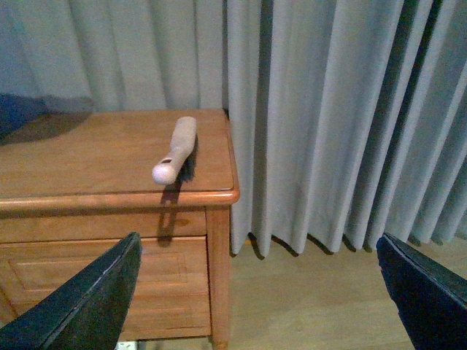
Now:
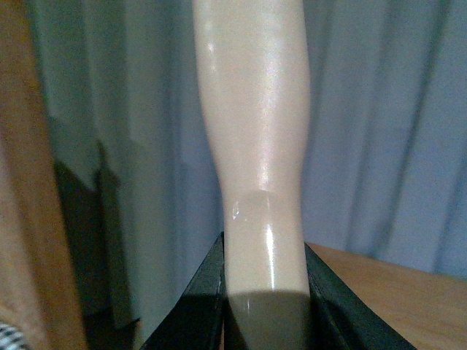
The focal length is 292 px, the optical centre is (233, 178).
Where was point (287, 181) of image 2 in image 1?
moved
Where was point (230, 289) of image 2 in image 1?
moved
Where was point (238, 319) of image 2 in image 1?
moved
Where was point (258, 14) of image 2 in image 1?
out of view
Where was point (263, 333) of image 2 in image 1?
out of view
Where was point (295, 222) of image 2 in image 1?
moved
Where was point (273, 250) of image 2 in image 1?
moved
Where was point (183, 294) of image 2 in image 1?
on the gripper
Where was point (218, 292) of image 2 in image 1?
on the gripper
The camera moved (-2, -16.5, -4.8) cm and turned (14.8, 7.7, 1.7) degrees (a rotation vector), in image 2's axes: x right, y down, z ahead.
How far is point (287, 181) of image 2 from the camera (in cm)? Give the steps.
Match in image 1: it moved, so can't triangulate
Depth by eye: about 8.3 cm
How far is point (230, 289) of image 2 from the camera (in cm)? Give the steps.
Match in image 1: it moved, so can't triangulate
Depth by eye: about 7.6 cm
